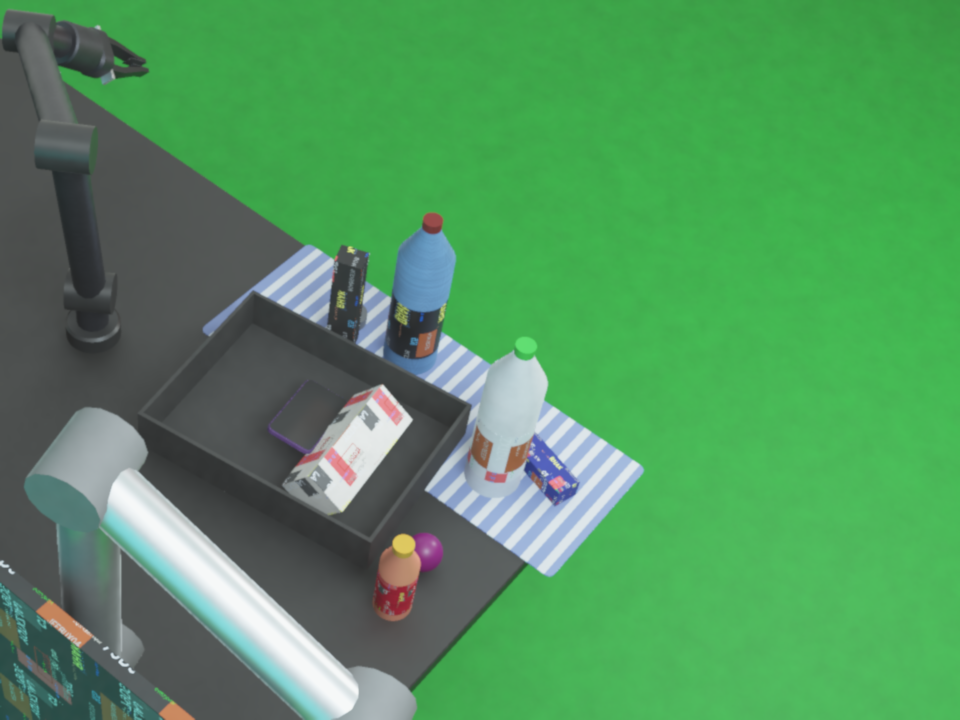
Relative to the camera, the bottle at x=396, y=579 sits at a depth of 2.10 m.
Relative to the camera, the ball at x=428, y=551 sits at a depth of 2.20 m.
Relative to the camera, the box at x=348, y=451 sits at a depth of 2.24 m.
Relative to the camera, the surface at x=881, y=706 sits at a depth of 3.05 m.
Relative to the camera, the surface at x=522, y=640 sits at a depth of 3.02 m.
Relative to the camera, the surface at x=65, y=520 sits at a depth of 1.61 m.
